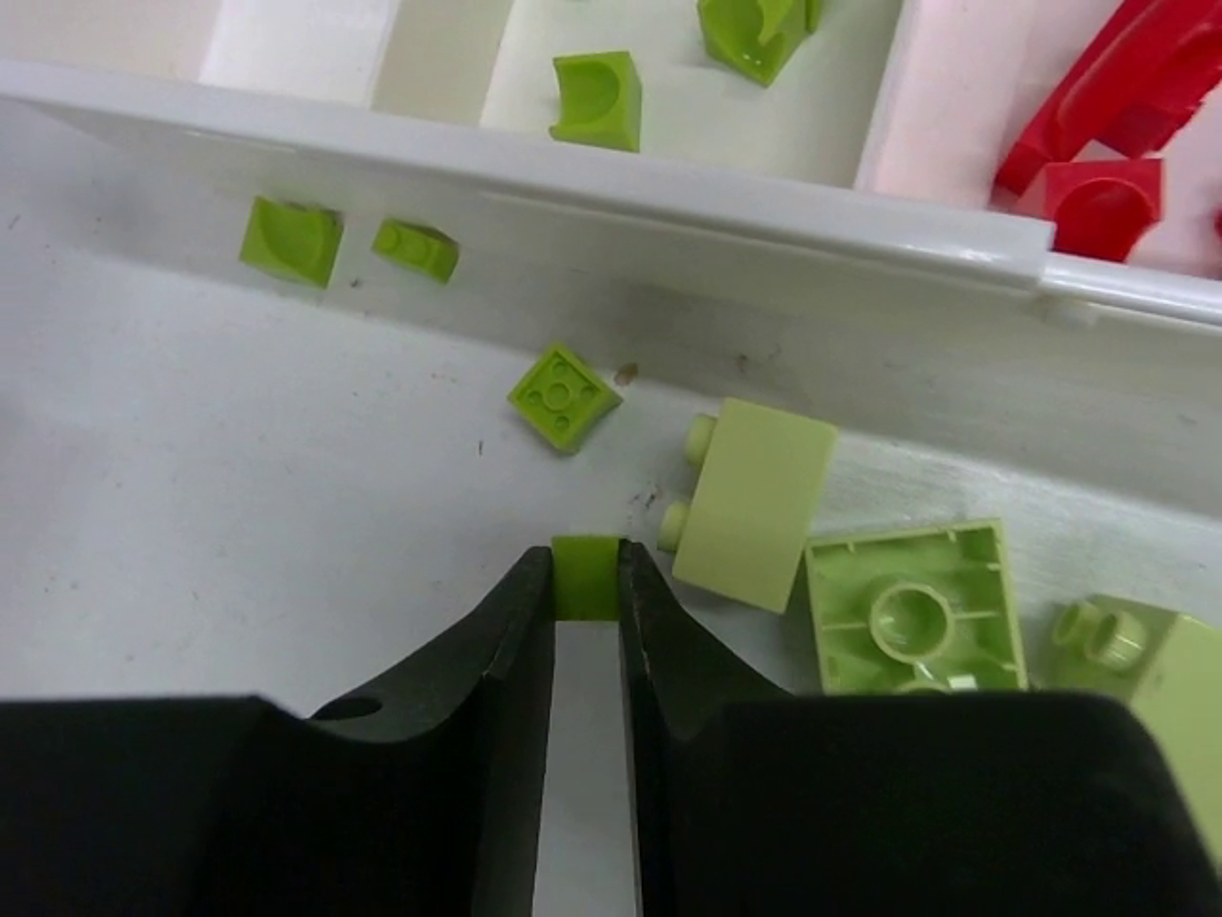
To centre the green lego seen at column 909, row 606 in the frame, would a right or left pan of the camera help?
right
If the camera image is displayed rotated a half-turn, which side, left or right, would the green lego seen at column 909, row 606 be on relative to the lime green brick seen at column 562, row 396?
left
